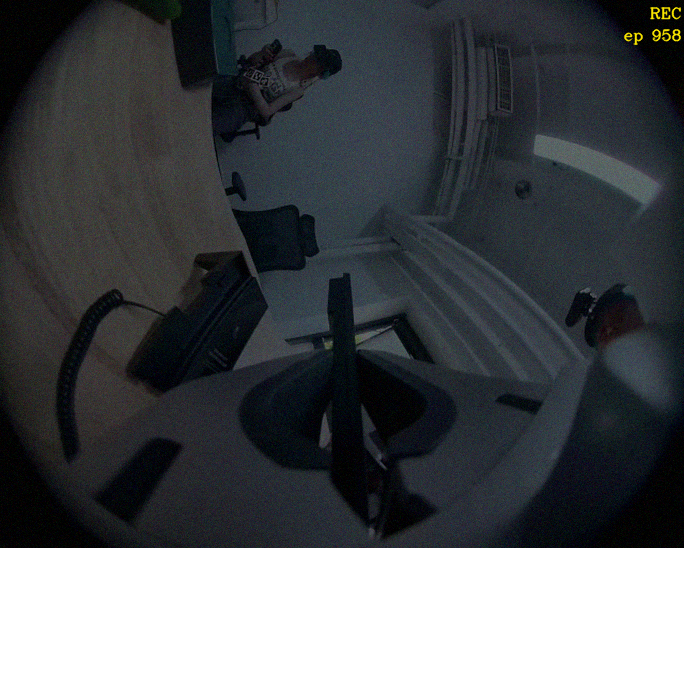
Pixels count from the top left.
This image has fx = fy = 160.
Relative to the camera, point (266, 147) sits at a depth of 1.25 m.
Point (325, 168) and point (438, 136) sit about 1.58 m from each other.
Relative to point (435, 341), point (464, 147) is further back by 0.17 m.
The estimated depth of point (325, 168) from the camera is 1.52 m.
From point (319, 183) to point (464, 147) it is 1.70 m.
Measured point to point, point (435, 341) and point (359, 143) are 2.01 m apart.
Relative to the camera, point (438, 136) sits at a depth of 1.55 m.
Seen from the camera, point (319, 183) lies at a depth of 1.60 m.
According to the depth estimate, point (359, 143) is 1.45 m from the camera.
